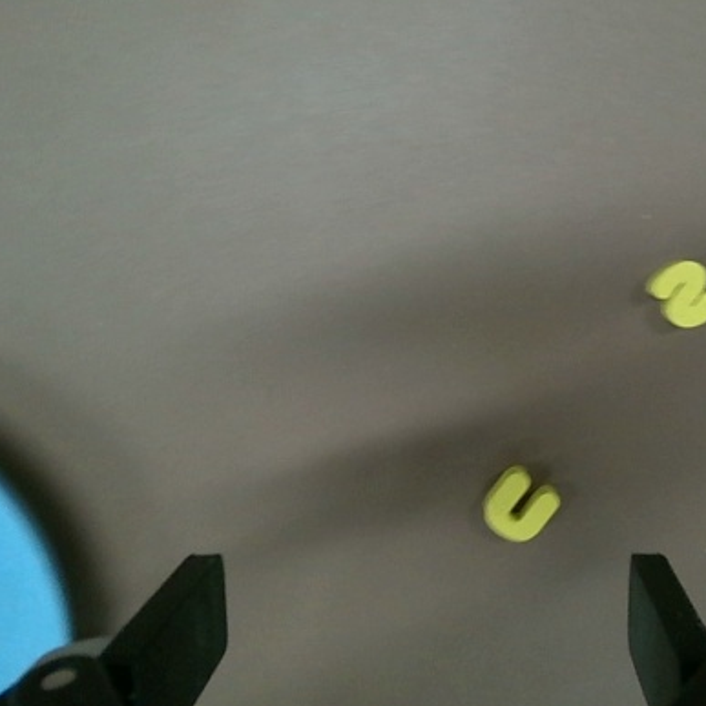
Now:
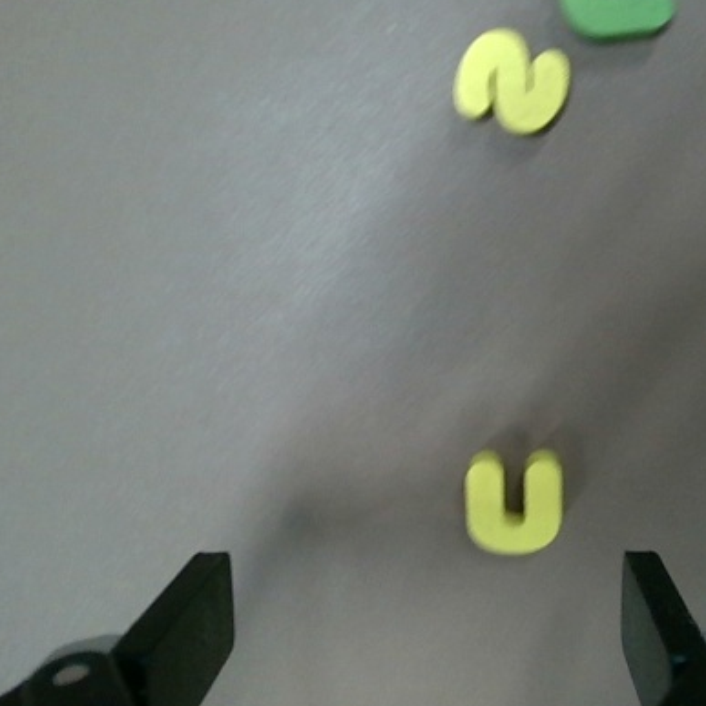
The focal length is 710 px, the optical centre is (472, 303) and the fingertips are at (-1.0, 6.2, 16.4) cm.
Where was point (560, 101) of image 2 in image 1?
[703, 321]
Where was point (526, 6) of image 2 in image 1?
out of view
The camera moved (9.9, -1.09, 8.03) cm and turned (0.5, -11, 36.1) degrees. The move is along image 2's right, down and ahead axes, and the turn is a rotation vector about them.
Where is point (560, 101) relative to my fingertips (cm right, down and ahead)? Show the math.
In image 1: (703, 321)
Lens distortion: small
Without the rotation = (703, 321) rotated by (-0.5, 11, -36.1) degrees = (820, 133)
Disparity in x = 820 − 560 = 260 px
Pixels from centre = 820 − 472 = 348 px
Depth = (focal length × move right − pixels from centre × move ahead) / disparity = (710 × 9.9 − 348 × 8.03) / 260 = (7029 − 2794.44) / 260 = 4234.56 / 260 = 16.3 cm
Right of the camera = (x − centre x) × depth / focal length = (560 − 472) × 16.3 / 710 = 2.0 cm
Down from the camera = (y − centre y) × depth / focal length = (101 − 303) × 16.3 / 710 = -4.6 cm
From the fingertips = (right, down, depth) − fingertips = (2.0, -4.6, 16.3) − (-1.0, 6.2, 16.4) = (3.0, -10.8, -0.1) cm
Would closing now pinch that exact spot? no
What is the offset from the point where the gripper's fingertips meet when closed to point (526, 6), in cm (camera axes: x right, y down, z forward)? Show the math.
In image 1: out of view, so can't triangulate
Depth ≈ 16.5 cm
Right of the camera = (x − centre x) × depth / focal length = (526 − 472) × 16.5 / 710 = 1.3 cm
Down from the camera = (y − centre y) × depth / focal length = (6 − 303) × 16.5 / 710 = -6.9 cm
From the fingertips = (right, down, depth) − fingertips = (1.3, -6.9, 16.5) − (-1.0, 6.2, 16.4) = (2.3, -13.1, 0.1) cm
Would closing now pinch that exact spot? no
